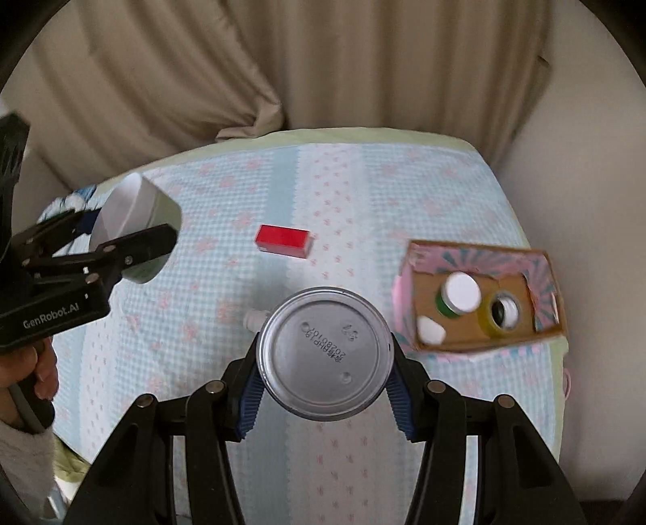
Is it point (x=475, y=343) or point (x=357, y=351) that's closer to the camera? -> point (x=357, y=351)
At what distance from the camera does point (x=458, y=371) appear (inches)? -> roughly 14.3 in
What distance is point (x=359, y=173) from the camera at (inches)? -> roughly 22.7 in
Which of these is closer to the viewer: point (x=137, y=261) or point (x=416, y=110)? -> point (x=137, y=261)
Camera-to-point (x=355, y=406) range (inches)? -> roughly 3.3 in
